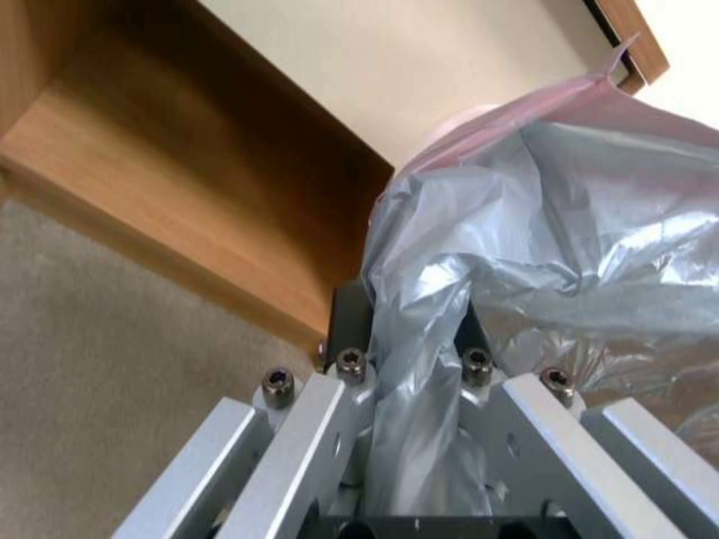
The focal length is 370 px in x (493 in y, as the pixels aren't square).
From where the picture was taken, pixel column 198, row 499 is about 6.7 centimeters away.
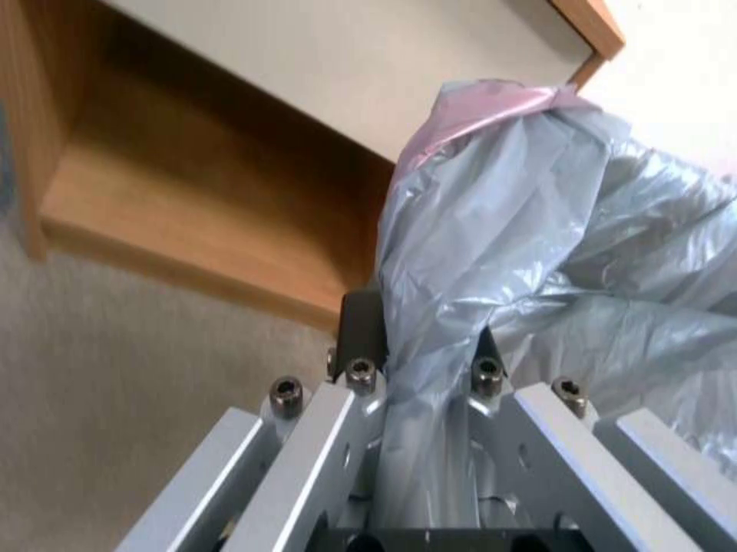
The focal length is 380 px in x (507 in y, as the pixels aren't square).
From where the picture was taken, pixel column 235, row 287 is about 47.6 centimeters away.
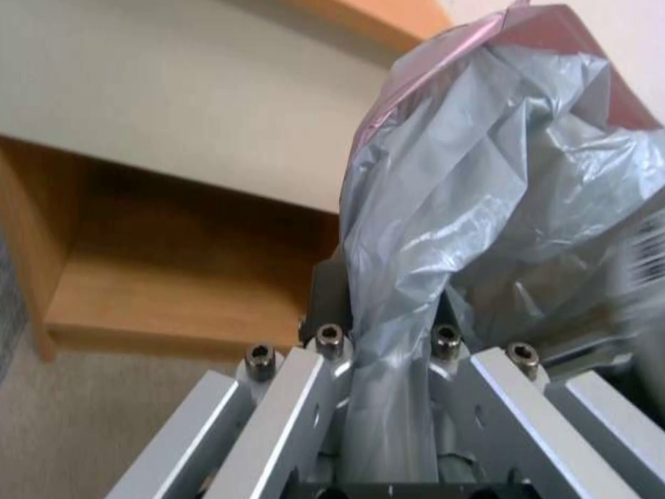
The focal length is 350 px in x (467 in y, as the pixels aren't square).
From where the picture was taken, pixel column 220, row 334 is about 50.2 centimeters away.
